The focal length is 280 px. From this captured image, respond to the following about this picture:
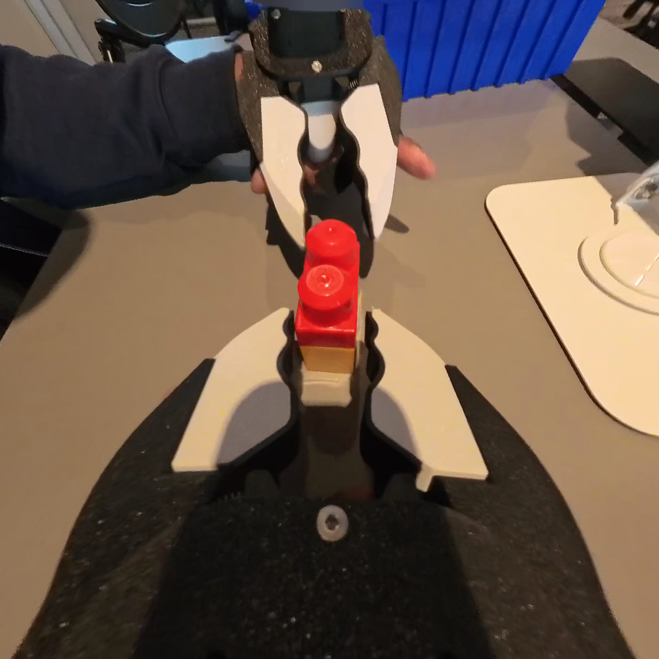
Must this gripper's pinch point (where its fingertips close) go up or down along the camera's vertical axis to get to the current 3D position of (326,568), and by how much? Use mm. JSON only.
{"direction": "down", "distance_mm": 47}

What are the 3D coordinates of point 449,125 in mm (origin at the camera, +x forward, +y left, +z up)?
(328, -142, 242)

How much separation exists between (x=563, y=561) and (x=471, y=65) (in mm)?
491

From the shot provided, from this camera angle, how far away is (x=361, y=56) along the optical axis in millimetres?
166

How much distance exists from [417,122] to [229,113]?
0.223m

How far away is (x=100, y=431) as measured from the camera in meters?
0.175

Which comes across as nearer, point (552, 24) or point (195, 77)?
point (195, 77)

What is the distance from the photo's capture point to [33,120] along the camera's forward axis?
23.9 cm

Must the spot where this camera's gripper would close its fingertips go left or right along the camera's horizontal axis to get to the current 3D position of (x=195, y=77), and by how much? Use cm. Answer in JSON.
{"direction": "left", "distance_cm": 11.6}

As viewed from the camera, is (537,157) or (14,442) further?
(537,157)

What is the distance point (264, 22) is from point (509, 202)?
0.759 ft

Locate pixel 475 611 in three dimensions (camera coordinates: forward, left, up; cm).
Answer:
(4.1, -2.2, -4.2)

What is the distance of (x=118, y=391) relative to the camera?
18.8 centimetres

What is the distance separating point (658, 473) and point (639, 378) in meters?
0.053

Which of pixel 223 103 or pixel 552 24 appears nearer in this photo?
pixel 223 103

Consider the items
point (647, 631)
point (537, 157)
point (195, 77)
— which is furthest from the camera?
point (537, 157)

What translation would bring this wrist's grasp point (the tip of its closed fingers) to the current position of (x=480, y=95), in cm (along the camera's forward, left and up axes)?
(21.6, -19.6, 29.7)

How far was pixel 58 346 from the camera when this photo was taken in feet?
0.681

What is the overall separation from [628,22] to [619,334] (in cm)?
372.3

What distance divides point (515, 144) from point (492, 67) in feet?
0.456

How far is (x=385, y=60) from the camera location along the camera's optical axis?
0.170 metres

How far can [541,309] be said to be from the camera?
0.658ft

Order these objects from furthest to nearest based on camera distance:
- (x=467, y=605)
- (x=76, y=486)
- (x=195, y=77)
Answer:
(x=195, y=77) > (x=76, y=486) > (x=467, y=605)

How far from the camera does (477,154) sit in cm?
29.7

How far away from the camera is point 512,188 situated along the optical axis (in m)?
0.262

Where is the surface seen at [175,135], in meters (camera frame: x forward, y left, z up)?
(0.256, 0.143, 0.180)

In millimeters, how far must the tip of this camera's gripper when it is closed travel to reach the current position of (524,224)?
209
